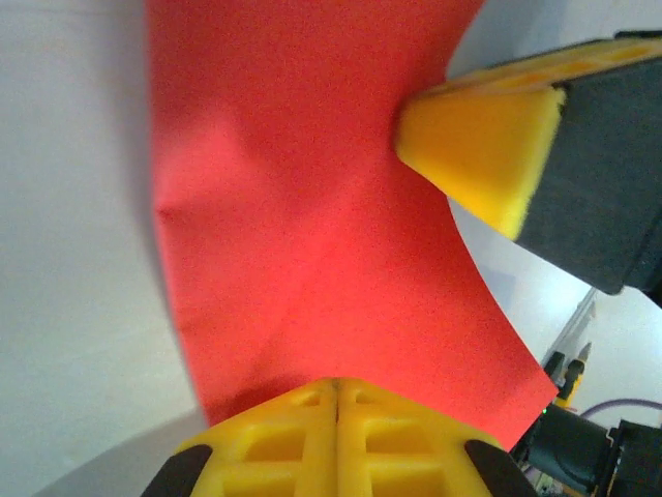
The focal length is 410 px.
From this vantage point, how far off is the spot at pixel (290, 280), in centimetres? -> The spot at pixel (290, 280) sits about 9.8 centimetres away.
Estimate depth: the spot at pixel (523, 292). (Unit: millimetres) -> 270 millimetres or so.
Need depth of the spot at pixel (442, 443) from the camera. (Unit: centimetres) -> That's 6.4 centimetres.
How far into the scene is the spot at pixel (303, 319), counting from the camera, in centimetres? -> I'd say 10.6 centimetres.
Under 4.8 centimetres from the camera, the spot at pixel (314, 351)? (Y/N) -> N
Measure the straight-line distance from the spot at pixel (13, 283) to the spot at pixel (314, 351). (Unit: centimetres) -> They're about 7.3 centimetres apart.
